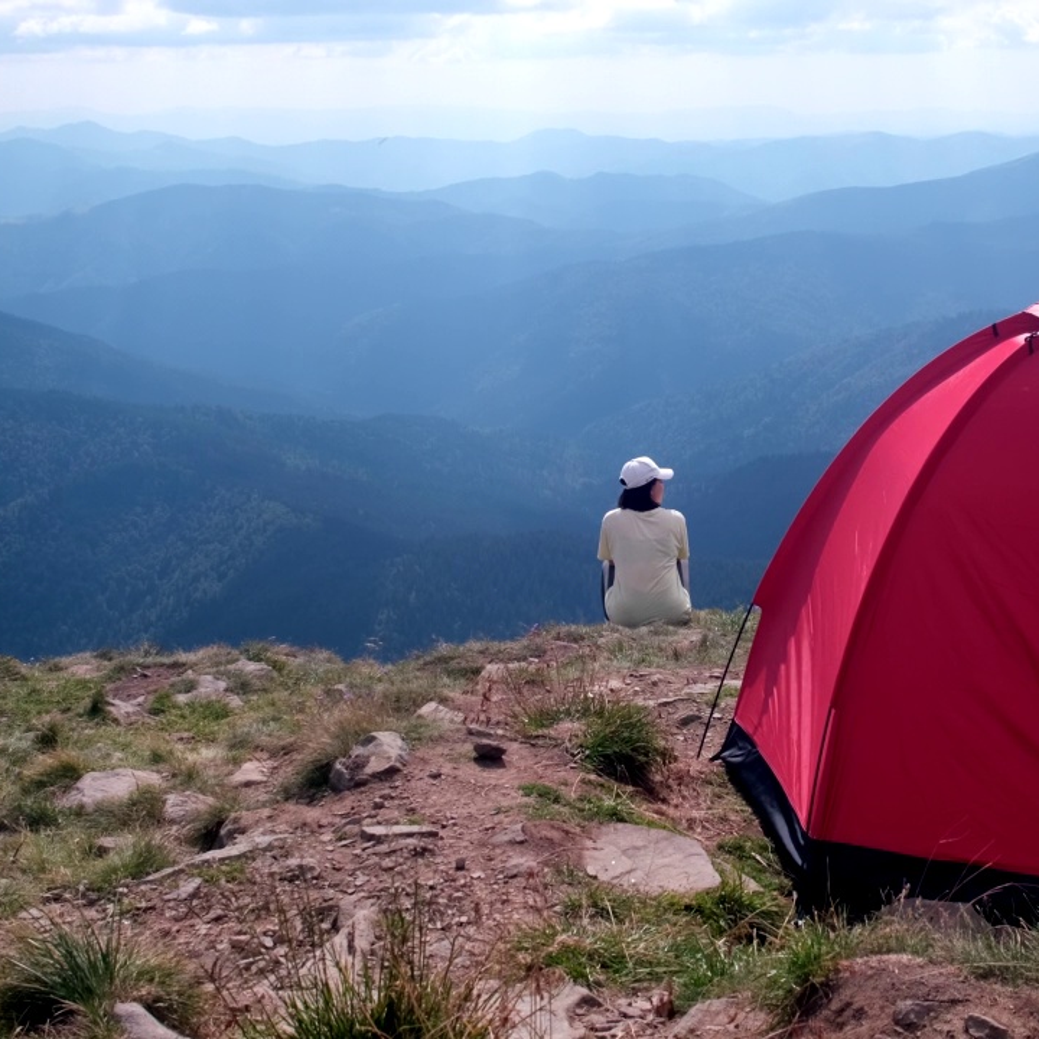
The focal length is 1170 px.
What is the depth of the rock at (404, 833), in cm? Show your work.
Opposite edges: (359, 833), (439, 832)
Physical size ≈ 39.2 cm
Apparent size = √((439 - 359)² + (833 - 832)²) = 80 px
Distance from the camera = focal length × physical size / apparent size = 1170 × 39.2 / 80 = 573.3 cm
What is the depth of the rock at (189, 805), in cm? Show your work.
Opposite edges: (163, 807), (216, 804)
Physical size ≈ 30.7 cm
Apparent size = √((216 - 163)² + (807 - 804)²) = 53 px
Distance from the camera = focal length × physical size / apparent size = 1170 × 30.7 / 53 = 677.7 cm
